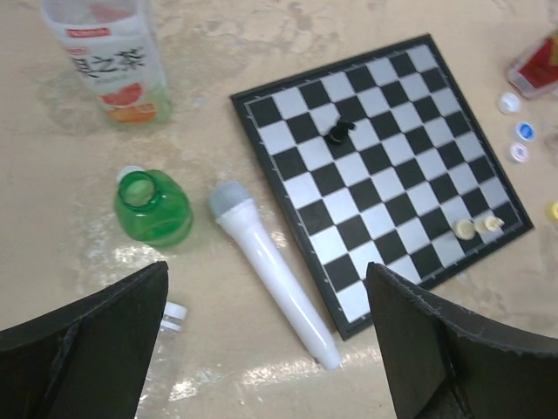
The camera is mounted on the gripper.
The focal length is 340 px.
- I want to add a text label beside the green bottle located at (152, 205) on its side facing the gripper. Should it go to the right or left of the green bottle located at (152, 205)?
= right
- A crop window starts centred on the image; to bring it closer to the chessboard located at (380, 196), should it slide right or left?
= right
